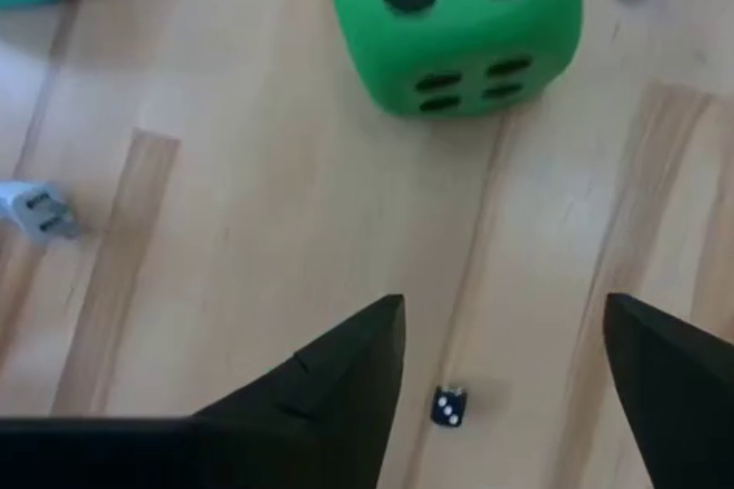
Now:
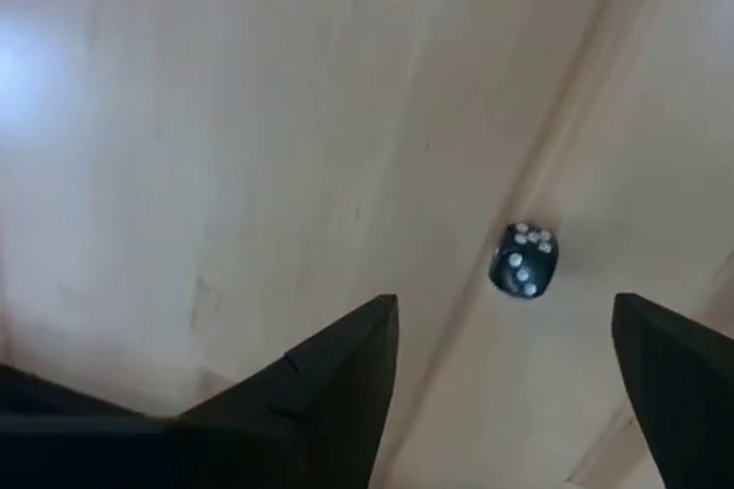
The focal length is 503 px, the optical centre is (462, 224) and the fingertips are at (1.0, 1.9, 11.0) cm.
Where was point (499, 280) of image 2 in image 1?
[435, 417]
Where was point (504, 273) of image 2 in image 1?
[437, 411]
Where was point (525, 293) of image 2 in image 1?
[450, 422]
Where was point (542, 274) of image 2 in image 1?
[458, 408]
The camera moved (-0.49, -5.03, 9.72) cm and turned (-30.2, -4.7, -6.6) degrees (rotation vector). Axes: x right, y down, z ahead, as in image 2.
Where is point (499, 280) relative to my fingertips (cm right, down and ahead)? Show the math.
In image 1: (435, 417)
Lens distortion: small
Corrected for the turn = (435, 417) rotated by (30.2, 4.7, 6.6) degrees = (472, 141)
Disparity in y = 141 − 280 = -139 px
Pixels from centre = 141 − 224 = -83 px
Depth = (focal length × move down − pixels from centre × move ahead) / disparity = (503 × (-5.03) − (-83) × 9.72) / (-139) = (-2530.09 − (-806.76)) / (-139) = -1723.33 / (-139) = 12.4 cm
Right of the camera = (x − centre x) × depth / focal length = (499 − 462) × 12.4 / 503 = 0.9 cm
Down from the camera = (y − centre y) × depth / focal length = (280 − 224) × 12.4 / 503 = 1.4 cm
From the fingertips = (right, down, depth) − fingertips = (0.9, 1.4, 12.4) − (1.0, 1.9, 11.0) = (-0.1, -0.5, 1.4) cm
Between the fingers? no
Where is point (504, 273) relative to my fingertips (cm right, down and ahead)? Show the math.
In image 1: (437, 411)
Lens distortion: small
Corrected for the turn = (437, 411) rotated by (30.2, 4.7, 6.6) degrees = (474, 136)
Disparity in y = 136 − 273 = -137 px
Pixels from centre = 136 − 224 = -88 px
Depth = (focal length × move down − pixels from centre × move ahead) / disparity = (503 × (-5.03) − (-88) × 9.72) / (-137) = (-2530.09 − (-855.36)) / (-137) = -1674.73 / (-137) = 12.2 cm
Right of the camera = (x − centre x) × depth / focal length = (504 − 462) × 12.2 / 503 = 1.0 cm
Down from the camera = (y − centre y) × depth / focal length = (273 − 224) × 12.2 / 503 = 1.2 cm
From the fingertips = (right, down, depth) − fingertips = (1.0, 1.2, 12.2) − (1.0, 1.9, 11.0) = (0.0, -0.7, 1.2) cm
Between the fingers? no
